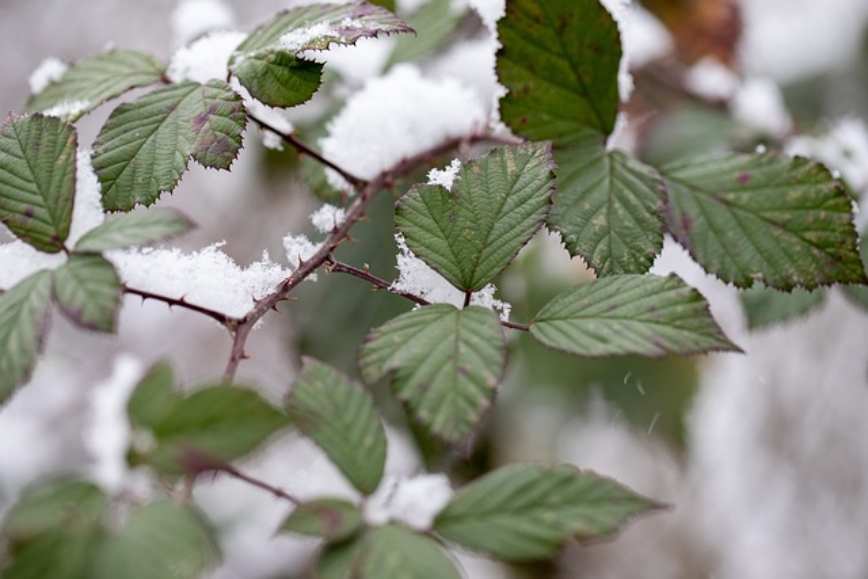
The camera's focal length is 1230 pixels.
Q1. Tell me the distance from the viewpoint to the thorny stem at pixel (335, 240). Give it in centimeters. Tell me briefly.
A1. The distance between the lens and the thorny stem at pixel (335, 240) is 34.6 cm.

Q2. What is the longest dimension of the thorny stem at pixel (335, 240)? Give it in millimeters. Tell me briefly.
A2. Taking its longest dimension, the thorny stem at pixel (335, 240) measures about 99 mm.

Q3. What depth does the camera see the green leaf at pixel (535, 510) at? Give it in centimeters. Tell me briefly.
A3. In this image, the depth of the green leaf at pixel (535, 510) is roughly 28.5 cm.

